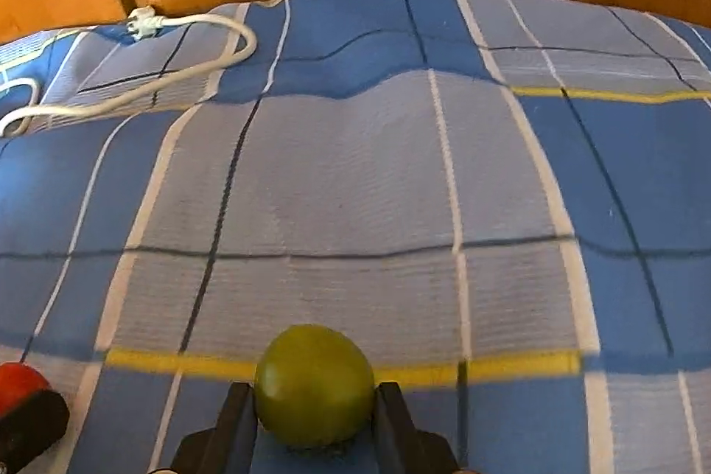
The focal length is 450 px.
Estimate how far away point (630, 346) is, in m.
0.118
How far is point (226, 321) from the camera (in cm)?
15.5
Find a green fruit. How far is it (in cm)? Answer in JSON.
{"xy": [314, 385], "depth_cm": 10.8}
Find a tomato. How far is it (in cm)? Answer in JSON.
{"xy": [12, 383], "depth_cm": 12.7}
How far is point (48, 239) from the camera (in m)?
0.198
